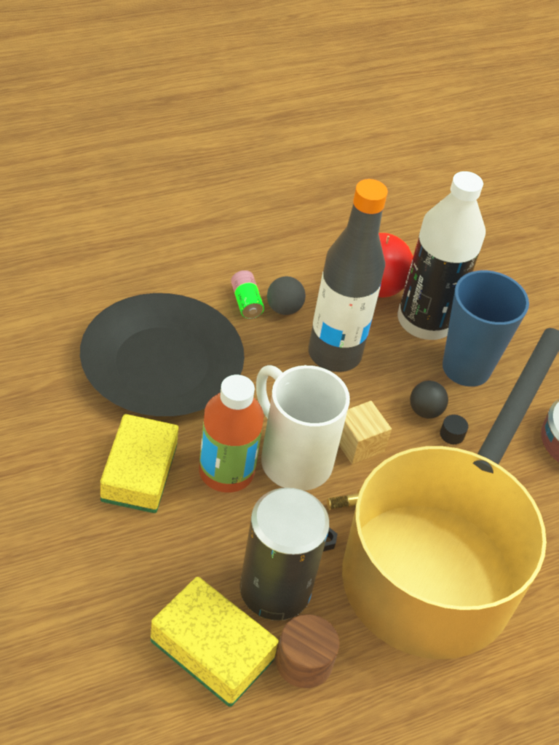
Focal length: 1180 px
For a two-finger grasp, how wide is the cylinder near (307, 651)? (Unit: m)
0.049
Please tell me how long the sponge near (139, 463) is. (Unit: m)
0.089
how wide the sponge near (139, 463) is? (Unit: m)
0.058
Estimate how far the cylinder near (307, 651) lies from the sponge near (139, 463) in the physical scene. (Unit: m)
0.246
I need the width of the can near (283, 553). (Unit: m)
0.063
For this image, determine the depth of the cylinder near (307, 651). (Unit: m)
1.000
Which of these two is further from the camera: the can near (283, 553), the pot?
pot
